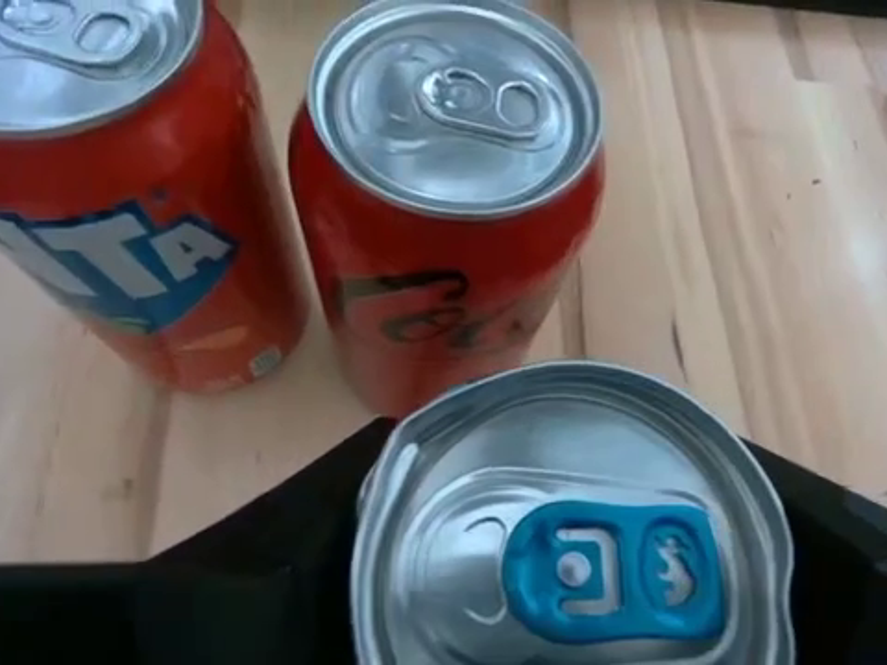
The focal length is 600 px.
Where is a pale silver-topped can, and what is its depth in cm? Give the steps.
Pixel: (575, 536)
Edges: (361, 513), (784, 513)
Size in pixels = 784 - 361 = 423 px
Actual size ≈ 5.0 cm
Depth = focal length * actual size / size in pixels = 600 * 5.0 / 423 = 7.1 cm
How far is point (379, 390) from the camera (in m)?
0.177
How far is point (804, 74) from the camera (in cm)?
31.4
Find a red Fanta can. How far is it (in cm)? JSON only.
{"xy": [82, 126], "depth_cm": 10.0}
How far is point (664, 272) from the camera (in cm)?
24.9
